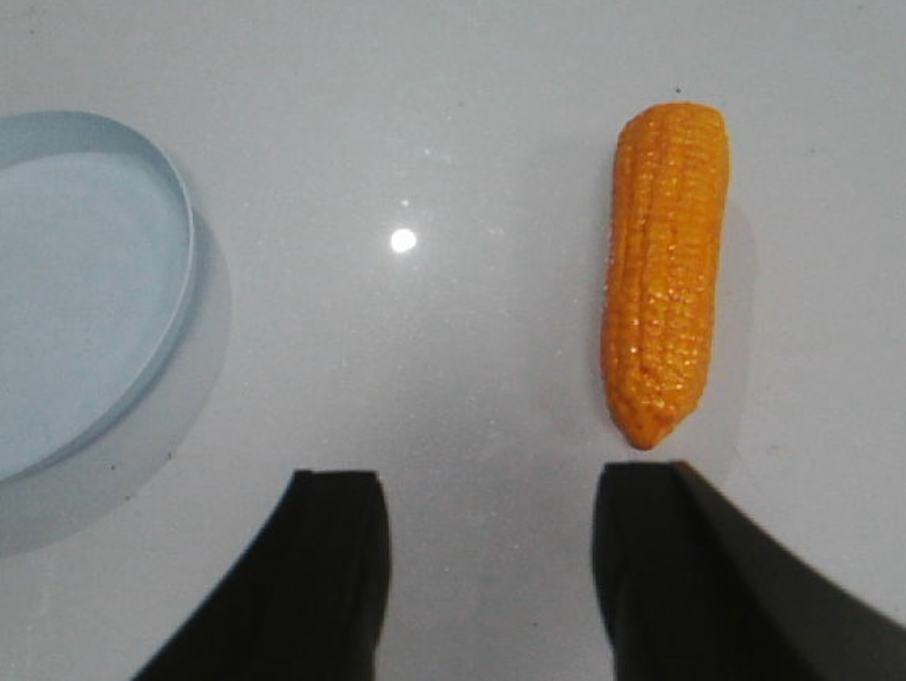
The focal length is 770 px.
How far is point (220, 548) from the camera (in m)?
0.291
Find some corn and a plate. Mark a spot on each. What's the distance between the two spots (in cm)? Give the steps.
Corn: pixel (671, 160), depth ~ 28.4 cm
Plate: pixel (86, 234), depth ~ 36.1 cm
Gap in the image plane ~ 25.3 cm
Depth gap = 36.1 - 28.4 = 7.7 cm
Straight-line distance = sqrt(gap in the image plane**2 + depth gap**2) = sqrt(25.3**2 + 7.7**2) = 26.4 cm
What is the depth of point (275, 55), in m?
0.395
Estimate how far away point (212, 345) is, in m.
0.328
